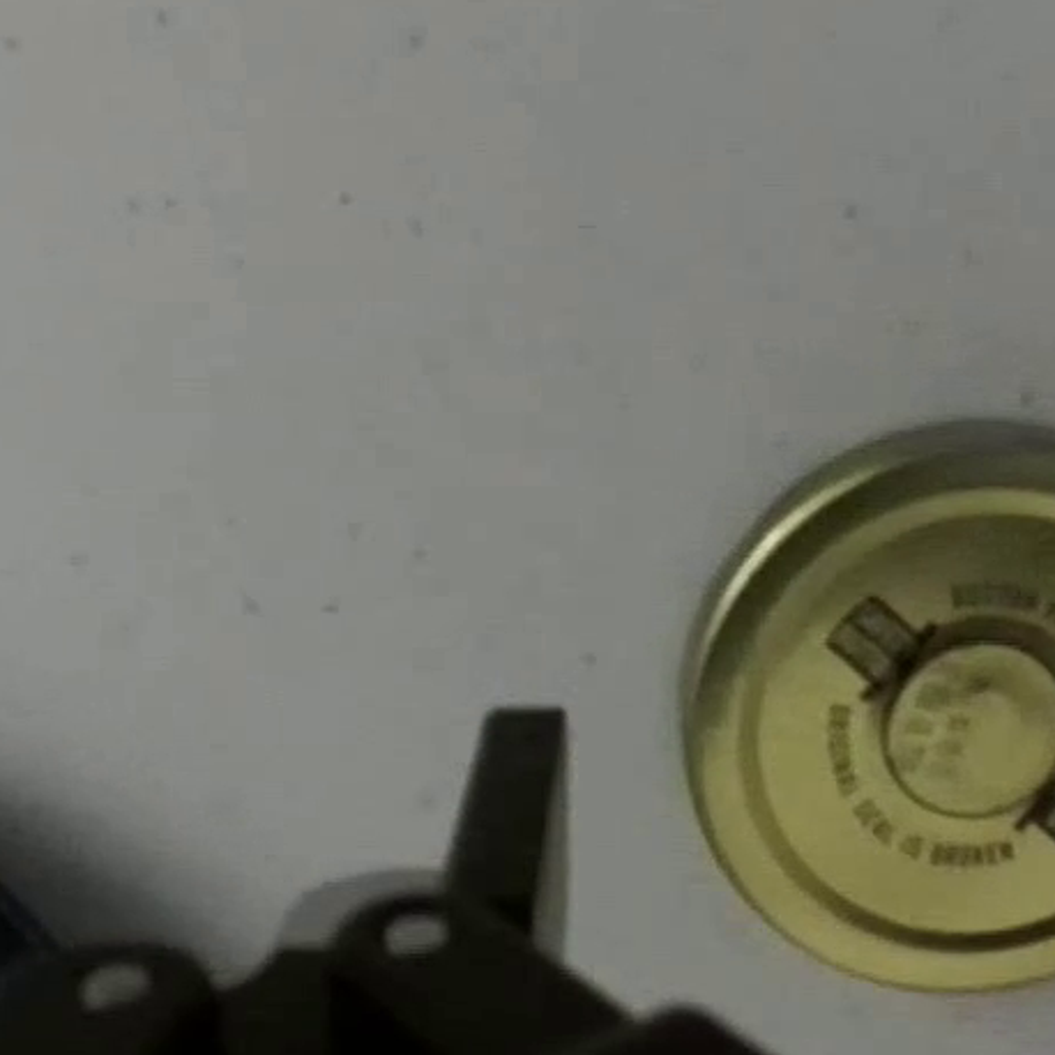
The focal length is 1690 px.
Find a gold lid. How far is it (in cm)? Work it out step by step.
Pixel: (975, 673)
Endpoints: (975, 424), (975, 987)
Apparent span = 987 − 424 = 563 px
Physical span ≈ 6.5 cm
Distance from the camera = focal length × physical span / apparent span = 1690 × 6.5 / 563 = 19.5 cm
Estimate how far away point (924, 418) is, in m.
0.18
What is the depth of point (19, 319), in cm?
17.5
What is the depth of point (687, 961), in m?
0.20
